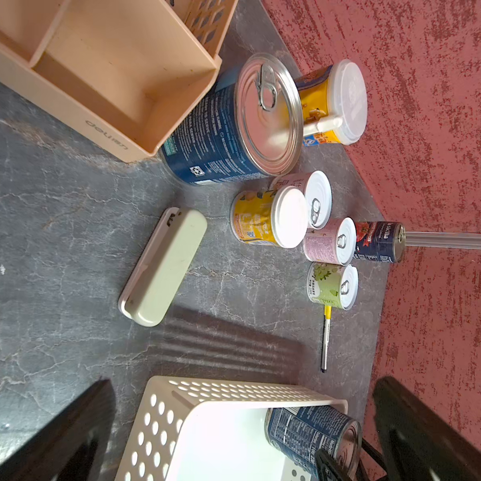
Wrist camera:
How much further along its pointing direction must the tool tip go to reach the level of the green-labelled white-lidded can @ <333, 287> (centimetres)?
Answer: 30.4 cm ahead.
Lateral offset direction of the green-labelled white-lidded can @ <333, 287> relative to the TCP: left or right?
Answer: From what I can see, right.
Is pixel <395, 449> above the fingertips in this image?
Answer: No.
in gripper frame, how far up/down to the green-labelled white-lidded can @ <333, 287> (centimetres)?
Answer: Move the gripper 18.3 cm down.
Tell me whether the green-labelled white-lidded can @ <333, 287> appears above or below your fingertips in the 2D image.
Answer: In the 2D image, the green-labelled white-lidded can @ <333, 287> is above the fingertips.
